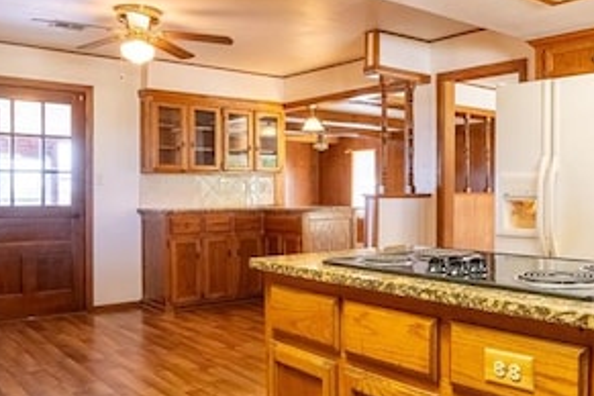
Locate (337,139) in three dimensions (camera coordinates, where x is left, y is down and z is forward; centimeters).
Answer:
(-87, -115, 1213)

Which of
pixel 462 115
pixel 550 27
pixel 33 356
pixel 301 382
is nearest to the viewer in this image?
pixel 301 382

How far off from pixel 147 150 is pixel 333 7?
2.80 metres

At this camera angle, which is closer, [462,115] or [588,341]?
[588,341]

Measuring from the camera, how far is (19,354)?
183 inches

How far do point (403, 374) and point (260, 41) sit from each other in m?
4.15

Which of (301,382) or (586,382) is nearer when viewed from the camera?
(586,382)

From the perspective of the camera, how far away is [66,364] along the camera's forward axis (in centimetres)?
433

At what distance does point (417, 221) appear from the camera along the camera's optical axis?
4.97 meters

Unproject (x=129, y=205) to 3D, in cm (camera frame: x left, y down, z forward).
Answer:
(154, 7, 630)

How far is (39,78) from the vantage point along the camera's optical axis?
5.86 m

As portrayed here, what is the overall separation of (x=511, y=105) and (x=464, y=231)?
196cm

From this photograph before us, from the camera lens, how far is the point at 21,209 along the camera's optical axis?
583 centimetres

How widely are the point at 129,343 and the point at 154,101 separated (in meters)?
2.47

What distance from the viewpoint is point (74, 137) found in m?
6.04

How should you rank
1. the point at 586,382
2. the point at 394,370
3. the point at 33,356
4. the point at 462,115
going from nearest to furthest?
the point at 586,382
the point at 394,370
the point at 33,356
the point at 462,115

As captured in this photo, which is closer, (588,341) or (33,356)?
(588,341)

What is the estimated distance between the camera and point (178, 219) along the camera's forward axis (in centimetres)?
594

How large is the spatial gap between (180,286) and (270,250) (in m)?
0.93

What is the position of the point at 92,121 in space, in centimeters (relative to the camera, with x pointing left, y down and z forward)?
(181, -70, 609)

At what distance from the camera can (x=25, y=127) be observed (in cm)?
585

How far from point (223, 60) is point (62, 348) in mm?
2907

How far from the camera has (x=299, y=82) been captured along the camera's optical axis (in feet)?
22.0
